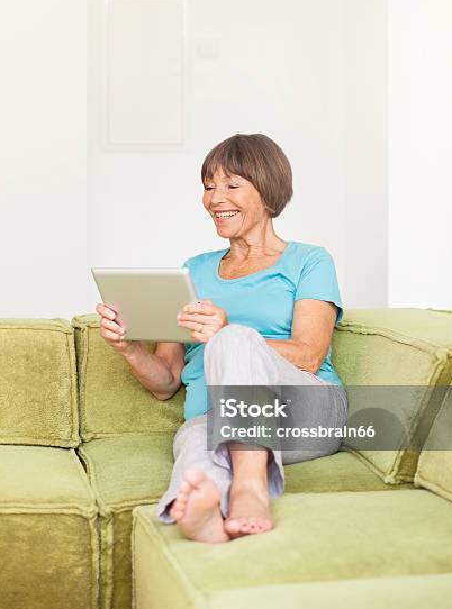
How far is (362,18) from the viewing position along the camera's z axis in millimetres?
4533

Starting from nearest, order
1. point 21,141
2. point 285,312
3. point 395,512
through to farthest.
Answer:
point 395,512
point 285,312
point 21,141

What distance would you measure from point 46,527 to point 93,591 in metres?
0.14

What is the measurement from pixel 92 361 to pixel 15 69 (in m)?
2.08

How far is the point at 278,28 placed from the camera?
193 inches

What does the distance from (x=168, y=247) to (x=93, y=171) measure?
50cm

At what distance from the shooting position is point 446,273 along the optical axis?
13.8 feet

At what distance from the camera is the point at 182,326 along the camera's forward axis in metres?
2.07

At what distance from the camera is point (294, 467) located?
2.07m

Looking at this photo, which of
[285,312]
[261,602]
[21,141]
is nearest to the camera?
[261,602]

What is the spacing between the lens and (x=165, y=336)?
7.10ft

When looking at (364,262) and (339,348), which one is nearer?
(339,348)

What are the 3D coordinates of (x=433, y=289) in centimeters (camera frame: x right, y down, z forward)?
(85, -6, 420)

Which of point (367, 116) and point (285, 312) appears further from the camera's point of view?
point (367, 116)

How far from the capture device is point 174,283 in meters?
2.01

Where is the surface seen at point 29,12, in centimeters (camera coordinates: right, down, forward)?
(-79, -117, 413)

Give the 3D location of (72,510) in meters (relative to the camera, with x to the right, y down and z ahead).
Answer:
(-0.27, 0.37, 1.85)

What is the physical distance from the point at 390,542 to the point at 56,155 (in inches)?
116

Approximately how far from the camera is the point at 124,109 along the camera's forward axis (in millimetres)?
4788

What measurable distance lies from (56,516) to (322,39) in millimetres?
3579

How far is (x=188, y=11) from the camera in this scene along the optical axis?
4793mm

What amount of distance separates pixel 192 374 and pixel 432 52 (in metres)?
2.32

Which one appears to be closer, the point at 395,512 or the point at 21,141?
the point at 395,512
